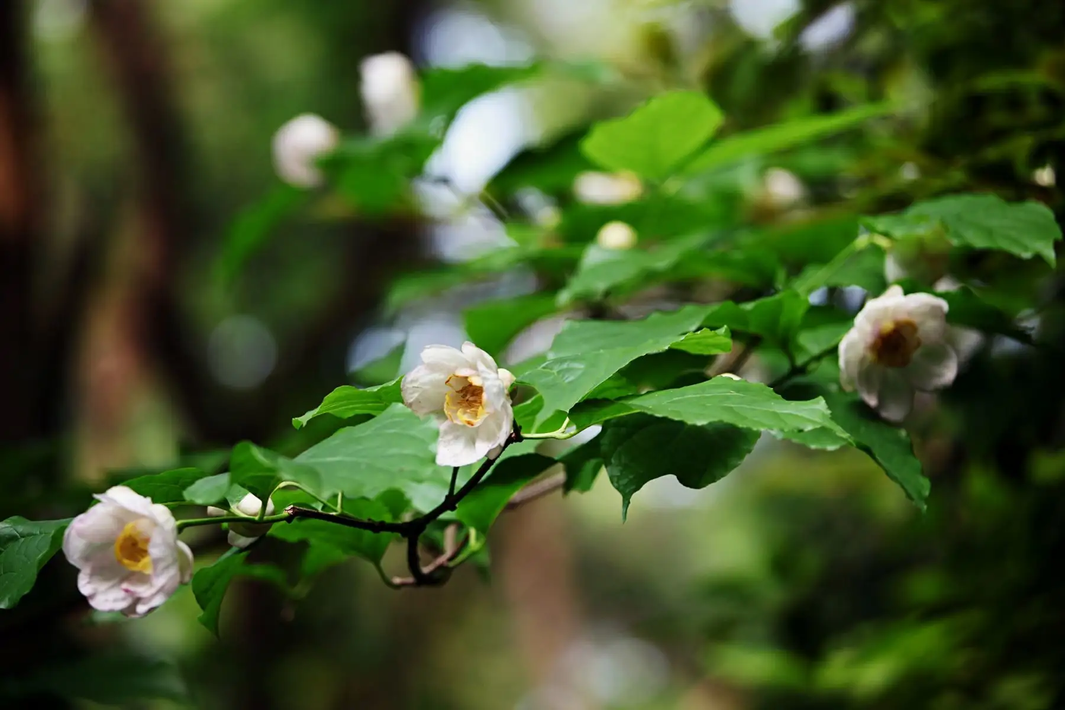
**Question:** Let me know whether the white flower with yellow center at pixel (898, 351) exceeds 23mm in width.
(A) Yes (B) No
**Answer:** (A)

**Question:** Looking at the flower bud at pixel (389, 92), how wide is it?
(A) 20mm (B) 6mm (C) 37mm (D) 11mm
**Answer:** (C)

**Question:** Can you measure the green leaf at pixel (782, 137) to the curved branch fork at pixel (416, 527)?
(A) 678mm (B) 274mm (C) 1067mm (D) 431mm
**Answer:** (B)

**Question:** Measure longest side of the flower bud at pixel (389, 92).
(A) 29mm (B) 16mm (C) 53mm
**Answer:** (C)

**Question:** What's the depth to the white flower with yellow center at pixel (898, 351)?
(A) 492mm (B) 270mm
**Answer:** (A)

